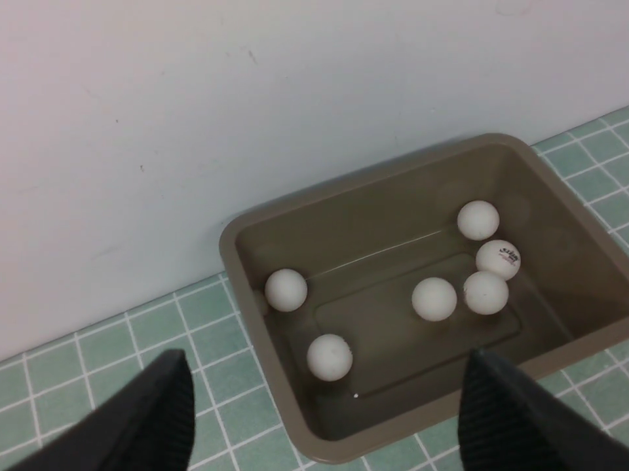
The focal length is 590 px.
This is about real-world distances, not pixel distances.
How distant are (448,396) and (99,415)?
1.176 ft

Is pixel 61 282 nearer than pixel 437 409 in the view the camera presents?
No

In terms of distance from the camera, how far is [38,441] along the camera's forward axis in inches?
19.43

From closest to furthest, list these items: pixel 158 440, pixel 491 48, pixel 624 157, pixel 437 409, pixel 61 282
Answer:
pixel 158 440, pixel 437 409, pixel 61 282, pixel 491 48, pixel 624 157

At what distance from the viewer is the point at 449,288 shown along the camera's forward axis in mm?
530

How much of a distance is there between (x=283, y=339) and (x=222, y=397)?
0.074m

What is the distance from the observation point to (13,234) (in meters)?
0.440

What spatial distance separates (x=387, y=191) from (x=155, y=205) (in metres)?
0.208

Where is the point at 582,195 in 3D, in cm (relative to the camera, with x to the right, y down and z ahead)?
(28.6, -4.2, 63.6)

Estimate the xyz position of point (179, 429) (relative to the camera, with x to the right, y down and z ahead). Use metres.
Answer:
(-0.024, 0.035, 0.107)

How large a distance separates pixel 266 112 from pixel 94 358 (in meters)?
0.274

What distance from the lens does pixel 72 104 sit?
387 millimetres

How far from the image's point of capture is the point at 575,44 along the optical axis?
0.593 m

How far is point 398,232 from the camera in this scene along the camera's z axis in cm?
59.0

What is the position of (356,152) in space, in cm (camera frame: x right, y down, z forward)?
(3.9, -7.9, 55.9)

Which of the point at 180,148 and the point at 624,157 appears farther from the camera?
the point at 624,157

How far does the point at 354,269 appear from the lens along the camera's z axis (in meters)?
0.586

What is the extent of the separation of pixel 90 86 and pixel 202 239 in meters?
0.195

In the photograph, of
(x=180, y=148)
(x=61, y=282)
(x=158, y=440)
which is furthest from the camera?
(x=61, y=282)

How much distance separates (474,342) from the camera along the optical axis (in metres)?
0.533

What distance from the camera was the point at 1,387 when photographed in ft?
1.717

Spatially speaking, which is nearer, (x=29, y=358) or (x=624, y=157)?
(x=29, y=358)

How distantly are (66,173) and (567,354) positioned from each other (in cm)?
38.2
